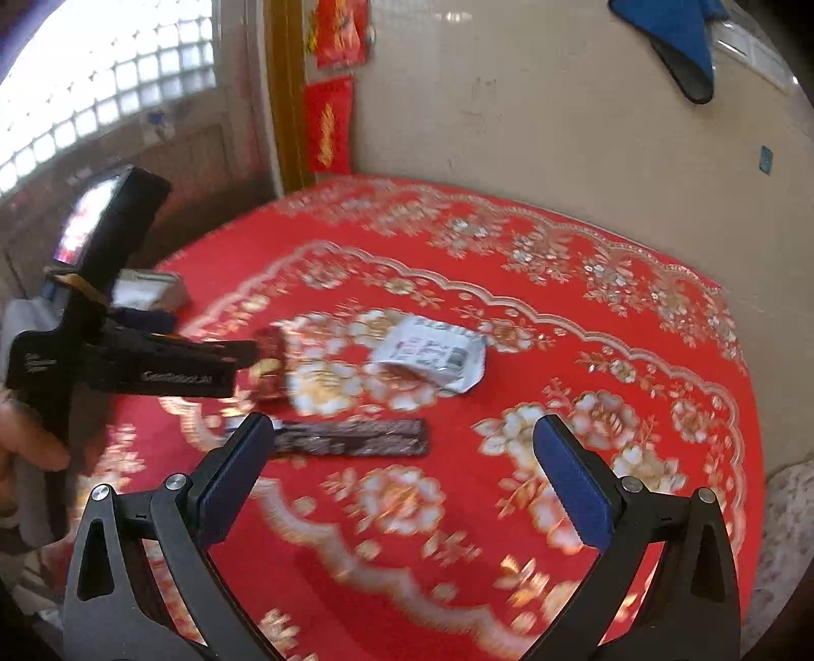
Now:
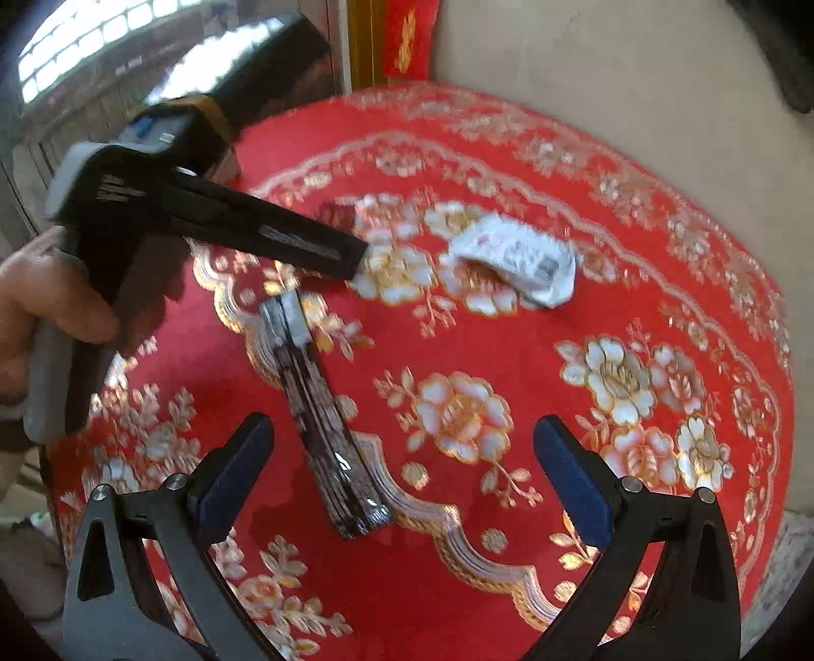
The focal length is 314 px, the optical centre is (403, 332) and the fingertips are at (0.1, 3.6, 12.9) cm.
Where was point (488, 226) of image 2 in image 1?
[405, 329]
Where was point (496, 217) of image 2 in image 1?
[412, 319]
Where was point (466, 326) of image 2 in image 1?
[394, 424]
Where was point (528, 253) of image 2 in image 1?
[439, 350]
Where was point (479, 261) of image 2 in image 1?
[398, 365]
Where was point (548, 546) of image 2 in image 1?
[495, 589]
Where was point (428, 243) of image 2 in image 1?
[354, 354]
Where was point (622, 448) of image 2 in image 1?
[551, 497]
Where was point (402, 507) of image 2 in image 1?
[363, 575]
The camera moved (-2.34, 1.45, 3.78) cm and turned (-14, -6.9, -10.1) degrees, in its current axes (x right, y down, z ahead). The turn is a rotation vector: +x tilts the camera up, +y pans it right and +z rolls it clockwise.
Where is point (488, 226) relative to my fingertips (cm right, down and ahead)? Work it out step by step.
Match in image 1: (405, 329)
Lens distortion: too large to triangulate
Depth ≈ 20.9 cm
Right of the camera ≈ 6.1 cm
Down from the camera ≈ -7.6 cm
From the fingertips = (right, down, depth) − fingertips = (6.1, -7.6, 20.9) − (0.1, 3.6, 12.9) = (6.0, -11.2, 8.0) cm
Would closing now pinch that exact spot? no
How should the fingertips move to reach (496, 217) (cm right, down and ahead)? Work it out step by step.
Match in image 1: (412, 319)
Lens distortion: too large to triangulate
Depth ≈ 21.7 cm
Right of the camera ≈ 7.0 cm
Down from the camera ≈ -8.6 cm
From the fingertips = (right, down, depth) − fingertips = (7.0, -8.6, 21.7) − (0.1, 3.6, 12.9) = (6.9, -12.2, 8.8) cm
Would closing now pinch that exact spot? no
